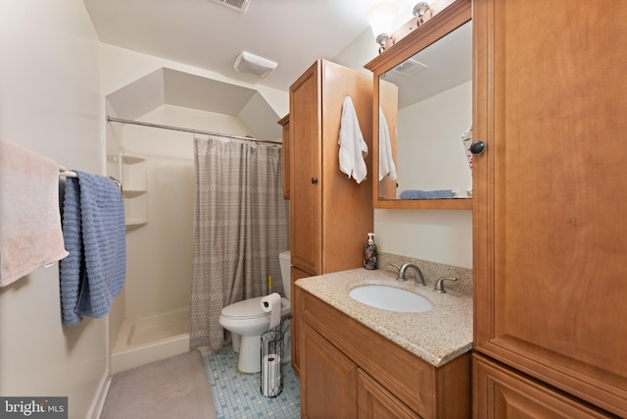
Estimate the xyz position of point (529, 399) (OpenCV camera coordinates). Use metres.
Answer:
(0.49, 0.43, 0.55)

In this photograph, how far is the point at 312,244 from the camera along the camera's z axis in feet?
4.75

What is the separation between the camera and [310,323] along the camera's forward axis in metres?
1.15

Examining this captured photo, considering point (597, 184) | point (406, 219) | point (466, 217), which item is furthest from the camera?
point (406, 219)

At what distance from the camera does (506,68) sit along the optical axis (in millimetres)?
585

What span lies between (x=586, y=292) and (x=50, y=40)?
185 cm

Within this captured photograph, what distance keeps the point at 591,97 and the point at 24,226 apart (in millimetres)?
1348

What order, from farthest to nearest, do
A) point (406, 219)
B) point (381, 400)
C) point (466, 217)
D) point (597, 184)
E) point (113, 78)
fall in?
point (113, 78), point (406, 219), point (466, 217), point (381, 400), point (597, 184)

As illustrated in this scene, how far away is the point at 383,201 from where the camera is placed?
1.31 metres

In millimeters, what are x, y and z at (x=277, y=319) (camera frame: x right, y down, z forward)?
(-259, 794, 1750)

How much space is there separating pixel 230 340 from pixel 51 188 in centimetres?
185

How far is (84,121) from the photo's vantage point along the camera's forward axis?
132 centimetres

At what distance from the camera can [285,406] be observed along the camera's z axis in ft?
4.82

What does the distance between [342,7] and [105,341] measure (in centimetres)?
265

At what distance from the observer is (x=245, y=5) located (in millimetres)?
1404

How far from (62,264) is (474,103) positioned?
151 cm

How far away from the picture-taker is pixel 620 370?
44 cm

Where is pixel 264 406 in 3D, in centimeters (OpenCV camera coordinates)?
(-30, 120, 147)

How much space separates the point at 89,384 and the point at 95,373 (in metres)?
0.13

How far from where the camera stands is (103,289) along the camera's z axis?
3.34 ft

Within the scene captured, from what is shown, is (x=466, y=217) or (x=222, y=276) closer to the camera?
(x=466, y=217)

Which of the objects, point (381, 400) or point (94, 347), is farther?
point (94, 347)

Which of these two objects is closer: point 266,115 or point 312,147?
point 312,147
